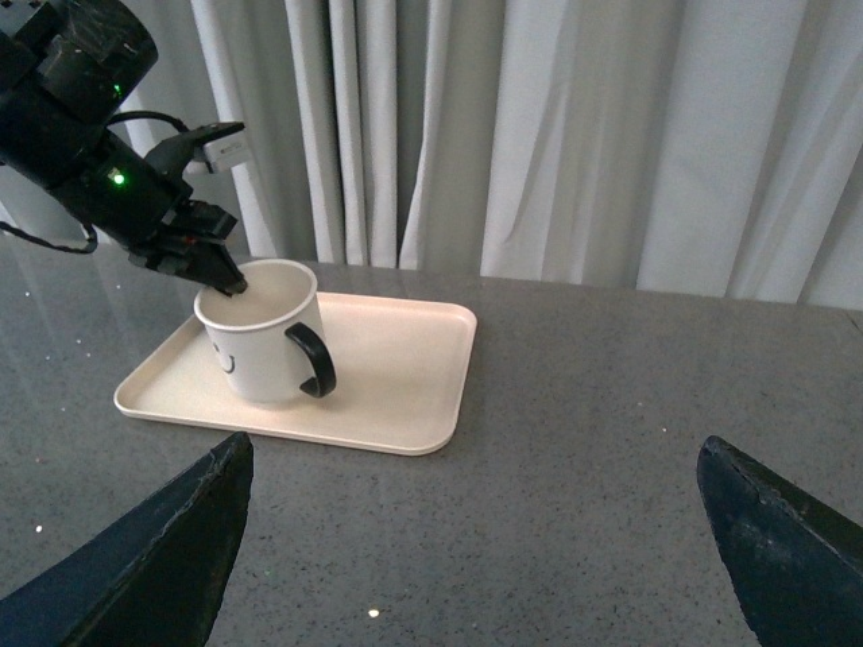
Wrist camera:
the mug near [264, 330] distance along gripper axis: 10.8 in
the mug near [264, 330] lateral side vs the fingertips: Left
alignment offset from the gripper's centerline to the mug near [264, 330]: 5.3 in left, then 5.3 in down
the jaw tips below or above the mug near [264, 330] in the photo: Below
